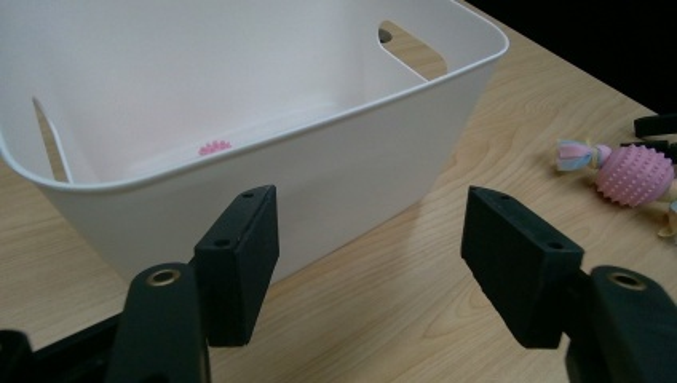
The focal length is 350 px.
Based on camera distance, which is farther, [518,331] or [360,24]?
[360,24]

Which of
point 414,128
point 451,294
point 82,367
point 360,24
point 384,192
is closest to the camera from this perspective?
point 82,367

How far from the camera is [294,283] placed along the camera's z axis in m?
0.26

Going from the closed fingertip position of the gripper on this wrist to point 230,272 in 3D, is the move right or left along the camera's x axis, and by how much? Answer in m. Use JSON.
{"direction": "left", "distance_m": 0.032}

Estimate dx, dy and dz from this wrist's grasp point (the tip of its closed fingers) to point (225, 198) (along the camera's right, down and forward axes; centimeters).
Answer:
(-5.6, -0.5, 2.9)

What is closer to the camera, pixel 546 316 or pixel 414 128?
pixel 546 316

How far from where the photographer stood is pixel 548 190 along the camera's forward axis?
0.35 meters

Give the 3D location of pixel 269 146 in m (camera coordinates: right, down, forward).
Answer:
(-0.027, -0.018, 0.135)

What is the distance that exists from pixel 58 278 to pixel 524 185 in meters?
0.40

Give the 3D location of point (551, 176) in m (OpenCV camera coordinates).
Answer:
(0.222, -0.016, 0.360)

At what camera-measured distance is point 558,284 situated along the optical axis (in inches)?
2.79

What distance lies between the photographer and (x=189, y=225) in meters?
0.14

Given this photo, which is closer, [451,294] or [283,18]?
[451,294]

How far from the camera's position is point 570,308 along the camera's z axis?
0.07 m

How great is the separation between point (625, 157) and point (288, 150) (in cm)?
33.4

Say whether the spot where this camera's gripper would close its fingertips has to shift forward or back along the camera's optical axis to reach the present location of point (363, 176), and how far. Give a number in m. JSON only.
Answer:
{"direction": "forward", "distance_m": 0.090}

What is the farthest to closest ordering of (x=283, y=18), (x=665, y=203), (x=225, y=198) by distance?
1. (x=665, y=203)
2. (x=283, y=18)
3. (x=225, y=198)

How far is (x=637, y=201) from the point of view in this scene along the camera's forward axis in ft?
1.05

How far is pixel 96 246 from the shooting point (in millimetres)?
139

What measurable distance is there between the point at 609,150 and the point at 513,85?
0.573 feet

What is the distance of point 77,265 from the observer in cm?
24.3

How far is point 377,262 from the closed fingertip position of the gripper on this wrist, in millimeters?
169

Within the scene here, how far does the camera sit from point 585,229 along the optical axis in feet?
1.05

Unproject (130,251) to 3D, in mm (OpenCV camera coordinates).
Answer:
(-87, 25, 143)

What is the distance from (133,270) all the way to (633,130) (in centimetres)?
55.2

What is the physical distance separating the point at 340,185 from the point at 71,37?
19.5cm

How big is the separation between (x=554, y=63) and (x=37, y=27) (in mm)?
612
